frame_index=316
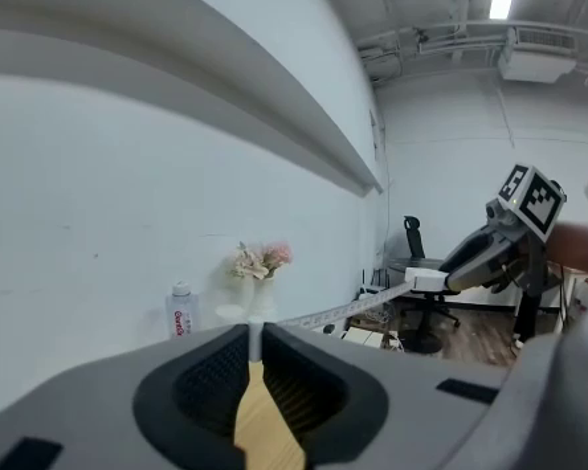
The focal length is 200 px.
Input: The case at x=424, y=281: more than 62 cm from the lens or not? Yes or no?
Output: No.
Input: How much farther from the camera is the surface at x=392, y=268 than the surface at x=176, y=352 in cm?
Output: Roughly 154.9 cm.
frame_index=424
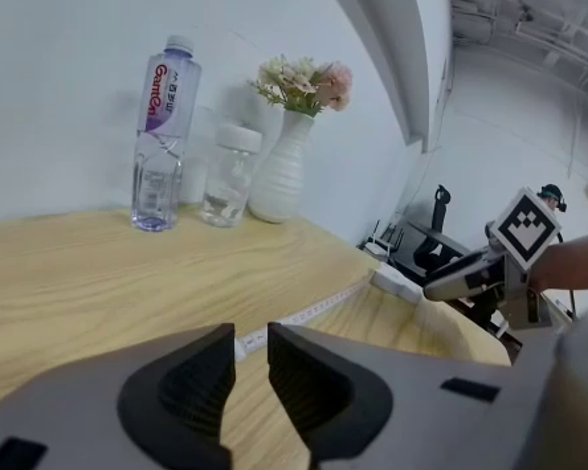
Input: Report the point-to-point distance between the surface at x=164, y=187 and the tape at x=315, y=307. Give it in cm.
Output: Roughly 22.1 cm.
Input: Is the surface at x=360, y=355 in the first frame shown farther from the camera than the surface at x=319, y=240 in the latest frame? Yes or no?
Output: No.
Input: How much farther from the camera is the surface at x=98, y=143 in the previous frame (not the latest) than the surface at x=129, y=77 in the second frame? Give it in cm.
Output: 6.3 cm.
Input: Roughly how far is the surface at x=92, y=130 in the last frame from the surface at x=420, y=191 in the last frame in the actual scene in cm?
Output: Roughly 282.9 cm.
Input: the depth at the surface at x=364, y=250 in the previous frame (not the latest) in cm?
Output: Roughly 221.0 cm.
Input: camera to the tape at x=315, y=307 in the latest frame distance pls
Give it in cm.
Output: Roughly 21.3 cm.
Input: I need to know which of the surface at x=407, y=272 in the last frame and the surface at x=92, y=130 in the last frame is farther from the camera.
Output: The surface at x=407, y=272 in the last frame.
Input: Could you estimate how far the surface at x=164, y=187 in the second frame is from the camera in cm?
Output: Roughly 19.9 cm.
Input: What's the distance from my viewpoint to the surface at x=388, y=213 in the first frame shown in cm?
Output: Roughly 267.1 cm.
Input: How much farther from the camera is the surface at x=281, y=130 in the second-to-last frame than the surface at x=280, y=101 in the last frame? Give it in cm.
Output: 42.7 cm.
